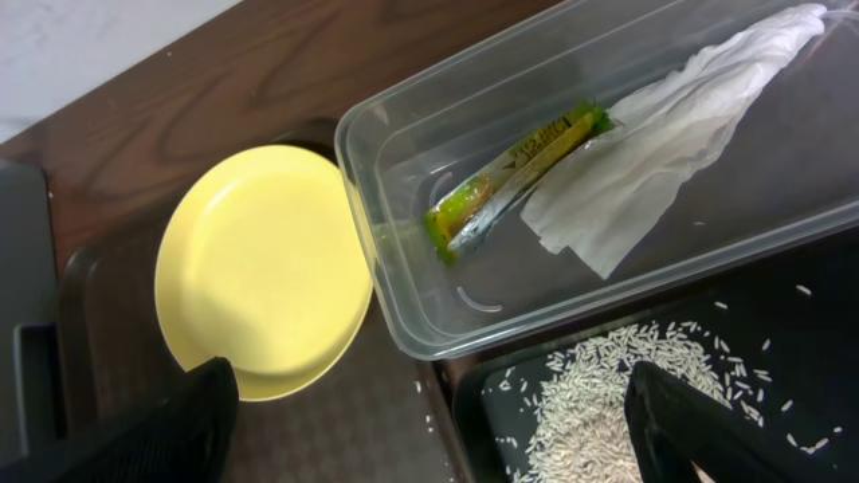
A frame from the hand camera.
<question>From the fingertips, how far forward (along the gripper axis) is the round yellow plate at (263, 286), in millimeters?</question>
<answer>214 mm.</answer>
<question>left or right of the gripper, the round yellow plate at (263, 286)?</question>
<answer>Left.</answer>
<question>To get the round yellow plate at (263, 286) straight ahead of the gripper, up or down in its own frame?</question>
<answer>Down.</answer>
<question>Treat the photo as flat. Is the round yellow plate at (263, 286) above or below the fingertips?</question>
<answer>Above.</answer>
